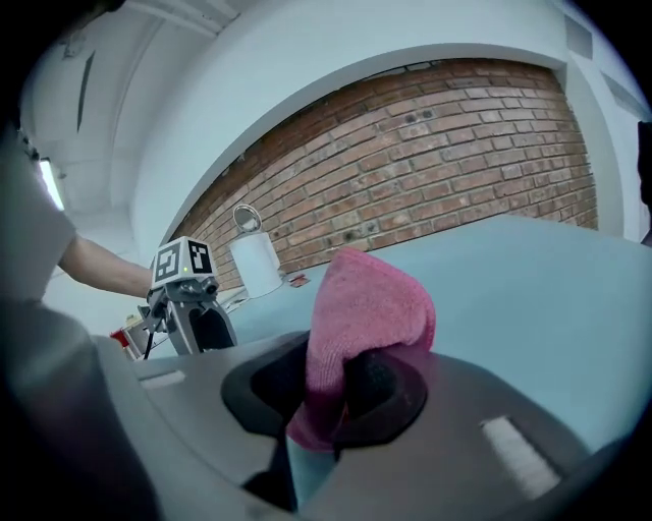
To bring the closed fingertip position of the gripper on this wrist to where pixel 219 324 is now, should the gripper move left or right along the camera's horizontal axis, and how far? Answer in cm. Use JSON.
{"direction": "left", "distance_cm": 17.3}

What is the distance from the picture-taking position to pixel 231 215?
2.574 feet

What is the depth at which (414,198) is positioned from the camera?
0.48 meters

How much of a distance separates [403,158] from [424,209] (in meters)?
0.19

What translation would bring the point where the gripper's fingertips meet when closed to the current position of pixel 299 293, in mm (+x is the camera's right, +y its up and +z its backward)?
(-75, -48, -312)

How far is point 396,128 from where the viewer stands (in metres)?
0.43

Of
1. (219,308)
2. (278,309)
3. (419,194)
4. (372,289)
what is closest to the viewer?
(372,289)

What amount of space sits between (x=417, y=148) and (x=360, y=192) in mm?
265

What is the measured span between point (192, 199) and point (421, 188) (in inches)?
49.86

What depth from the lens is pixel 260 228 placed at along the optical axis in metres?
0.58

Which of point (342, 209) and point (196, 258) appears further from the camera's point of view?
point (342, 209)

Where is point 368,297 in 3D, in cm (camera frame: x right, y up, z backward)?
(2.4, -2.4, -8.9)

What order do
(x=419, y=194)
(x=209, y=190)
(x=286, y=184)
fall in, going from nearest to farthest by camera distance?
(x=419, y=194) → (x=286, y=184) → (x=209, y=190)

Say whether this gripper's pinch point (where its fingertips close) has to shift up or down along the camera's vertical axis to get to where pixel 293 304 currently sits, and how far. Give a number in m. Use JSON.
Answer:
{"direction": "down", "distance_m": 0.061}

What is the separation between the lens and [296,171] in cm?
59.7

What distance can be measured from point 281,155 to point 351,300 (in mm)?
734

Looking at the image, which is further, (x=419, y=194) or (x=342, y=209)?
(x=342, y=209)

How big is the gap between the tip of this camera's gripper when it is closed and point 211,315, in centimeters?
21.8

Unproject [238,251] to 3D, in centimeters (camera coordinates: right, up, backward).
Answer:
(-31.0, 1.9, -49.1)

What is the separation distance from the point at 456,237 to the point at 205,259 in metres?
0.59

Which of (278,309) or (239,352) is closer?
(239,352)

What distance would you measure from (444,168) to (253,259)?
0.74 metres

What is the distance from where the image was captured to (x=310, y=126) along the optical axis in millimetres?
523

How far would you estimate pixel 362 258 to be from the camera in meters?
0.10

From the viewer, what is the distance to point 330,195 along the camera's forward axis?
58.0 cm

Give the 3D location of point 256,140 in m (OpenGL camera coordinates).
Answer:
(-0.354, 0.573, -0.609)

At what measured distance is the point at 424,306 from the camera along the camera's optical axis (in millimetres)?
83
